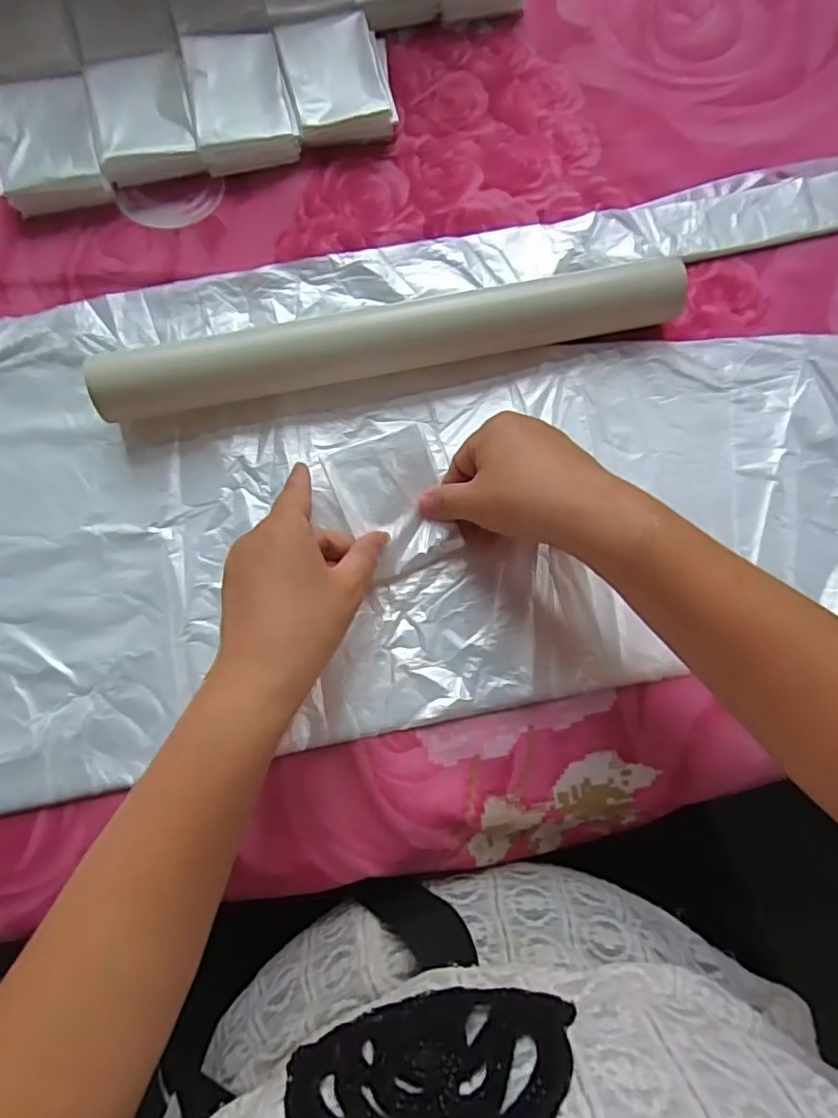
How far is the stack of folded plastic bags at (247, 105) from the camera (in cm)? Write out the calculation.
Endpoints: (230, 34), (252, 171)
Real size ≈ 9.6 cm
Apparent size = √((252 − 230)² + (171 − 34)²) = 139 px
Focal length ≈ 620 px
Distance from the camera = focal length × real size / apparent size = 620 × 9.6 / 139 = 42.8 cm
